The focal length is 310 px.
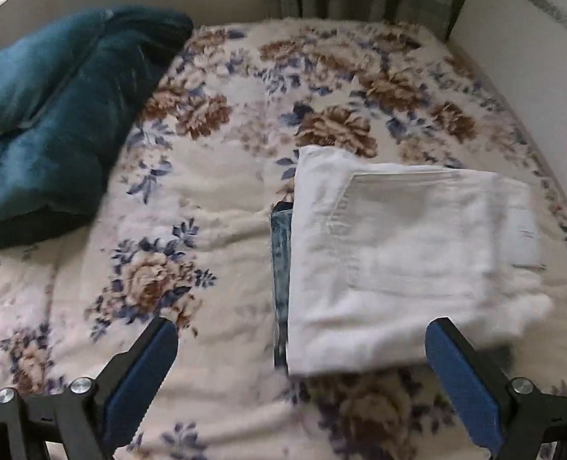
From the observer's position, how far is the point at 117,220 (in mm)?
491

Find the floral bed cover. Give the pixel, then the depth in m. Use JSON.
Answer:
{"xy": [206, 209], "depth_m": 0.490}

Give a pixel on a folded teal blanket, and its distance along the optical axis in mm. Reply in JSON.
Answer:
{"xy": [38, 134], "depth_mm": 446}

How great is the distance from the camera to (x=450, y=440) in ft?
0.930

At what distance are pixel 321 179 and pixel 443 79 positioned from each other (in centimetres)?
63.5

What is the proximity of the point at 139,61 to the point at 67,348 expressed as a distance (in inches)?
25.54

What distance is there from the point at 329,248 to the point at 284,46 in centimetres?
69.8

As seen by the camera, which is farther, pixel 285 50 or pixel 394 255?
pixel 285 50

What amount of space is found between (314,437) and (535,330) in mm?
362

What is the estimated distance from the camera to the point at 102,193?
516 millimetres

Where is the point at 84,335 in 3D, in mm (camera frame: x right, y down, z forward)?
(-308, 162, 388)

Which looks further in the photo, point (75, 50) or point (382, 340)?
point (75, 50)

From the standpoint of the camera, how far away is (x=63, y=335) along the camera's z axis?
0.388m

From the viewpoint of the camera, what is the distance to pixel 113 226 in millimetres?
485

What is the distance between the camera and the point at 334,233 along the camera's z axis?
276 mm

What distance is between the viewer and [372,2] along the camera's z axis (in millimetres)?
895

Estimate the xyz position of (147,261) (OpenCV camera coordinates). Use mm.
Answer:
(-210, 48, 450)

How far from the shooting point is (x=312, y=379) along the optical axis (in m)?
0.346

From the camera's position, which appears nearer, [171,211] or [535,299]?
[535,299]
